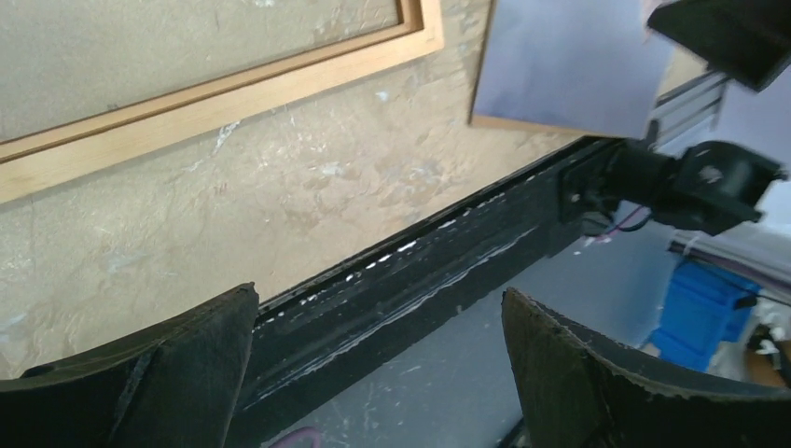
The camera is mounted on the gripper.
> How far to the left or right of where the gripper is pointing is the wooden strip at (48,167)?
left by 14.4 centimetres
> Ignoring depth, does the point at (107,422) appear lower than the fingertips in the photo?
yes
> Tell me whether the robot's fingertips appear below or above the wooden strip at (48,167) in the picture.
below
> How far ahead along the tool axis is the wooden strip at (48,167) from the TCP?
approximately 5.3 centimetres
